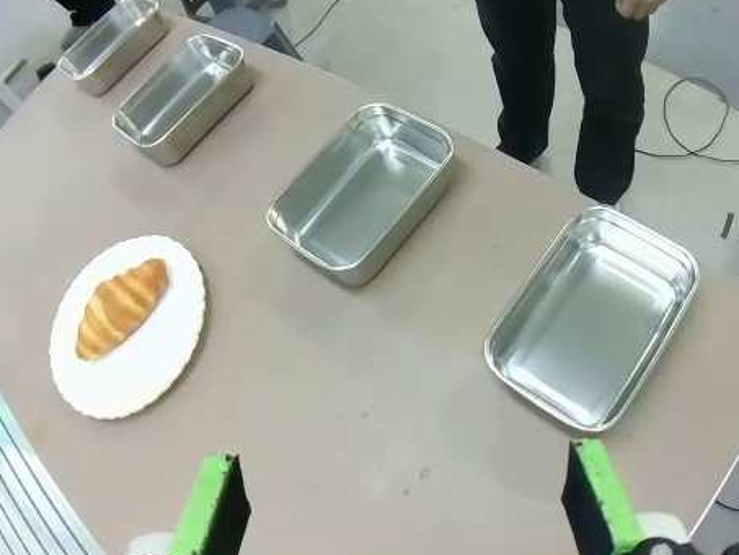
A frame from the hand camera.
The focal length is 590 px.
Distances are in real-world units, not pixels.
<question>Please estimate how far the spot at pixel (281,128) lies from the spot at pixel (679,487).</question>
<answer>about 23.5 inches</answer>
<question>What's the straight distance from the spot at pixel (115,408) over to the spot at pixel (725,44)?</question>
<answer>about 81.3 inches</answer>
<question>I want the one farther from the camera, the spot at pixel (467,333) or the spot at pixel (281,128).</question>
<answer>the spot at pixel (281,128)</answer>
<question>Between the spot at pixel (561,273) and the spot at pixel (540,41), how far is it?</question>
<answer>about 32.9 inches</answer>
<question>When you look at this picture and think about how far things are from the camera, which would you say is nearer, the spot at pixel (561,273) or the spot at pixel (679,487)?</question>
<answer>the spot at pixel (679,487)</answer>
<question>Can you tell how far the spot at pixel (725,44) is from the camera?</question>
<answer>about 65.4 inches</answer>
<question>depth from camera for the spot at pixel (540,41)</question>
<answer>about 46.0 inches</answer>
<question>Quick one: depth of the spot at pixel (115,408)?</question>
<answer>about 23.1 inches</answer>
